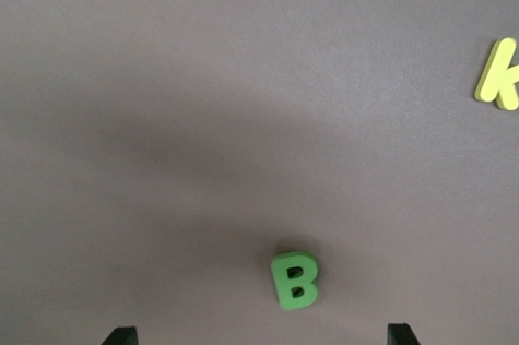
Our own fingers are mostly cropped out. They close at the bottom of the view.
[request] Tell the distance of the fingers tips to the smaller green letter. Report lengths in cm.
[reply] 7.9cm
